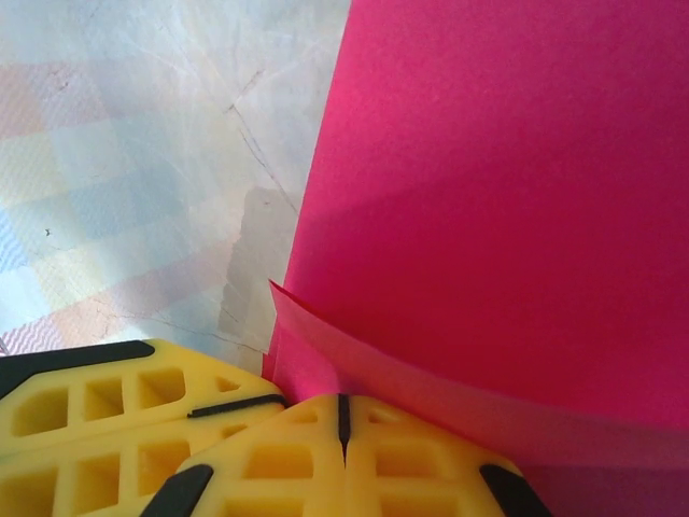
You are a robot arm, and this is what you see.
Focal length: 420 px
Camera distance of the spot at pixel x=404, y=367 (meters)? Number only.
0.072
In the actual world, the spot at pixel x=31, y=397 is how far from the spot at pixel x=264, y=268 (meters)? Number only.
0.058
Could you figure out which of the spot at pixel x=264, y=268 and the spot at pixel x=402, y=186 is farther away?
spot at pixel x=264, y=268
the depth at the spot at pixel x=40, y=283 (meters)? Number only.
0.262
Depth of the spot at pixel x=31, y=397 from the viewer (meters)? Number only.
0.091
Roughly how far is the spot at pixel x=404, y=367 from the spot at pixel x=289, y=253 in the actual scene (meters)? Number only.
0.033
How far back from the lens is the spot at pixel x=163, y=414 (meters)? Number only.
0.093
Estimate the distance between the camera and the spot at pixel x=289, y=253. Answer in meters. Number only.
0.087
